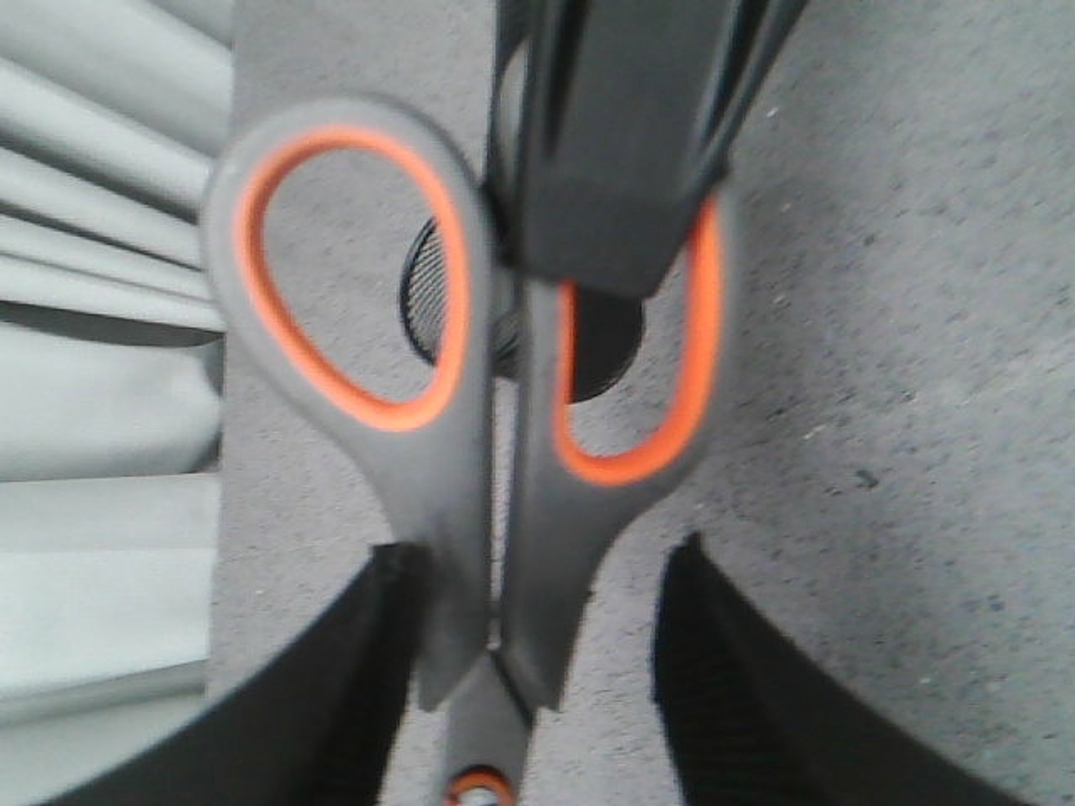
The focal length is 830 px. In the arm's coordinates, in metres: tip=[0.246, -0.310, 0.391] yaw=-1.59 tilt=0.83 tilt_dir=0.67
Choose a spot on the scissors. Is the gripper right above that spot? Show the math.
Scissors: pixel (494, 654)
Where the gripper would land: (568, 604)
Error right in the image ≈ -0.012 m
Error up in the image ≈ -0.007 m
Image right, in the arm's axes = (cos(yaw), sin(yaw)) = (cos(-1.59), sin(-1.59)) = (-0.019, -1.000)
Image up, in the arm's axes = (-sin(yaw), cos(yaw)) = (1.000, -0.019)
Move = error right × image right + error up × image up = -0.012 × (-0.019, -1.000) + (-0.007) × (1.000, -0.019) = (-0.007, 0.012) m
Target = tip + move = (0.246, -0.310) + (-0.007, 0.012) = (0.239, -0.298) m
Length of the move = √((-0.007)² + 0.012²) = 0.014 m
Lined up (within 0.02 m)? 0.014 < 0.02, so yes
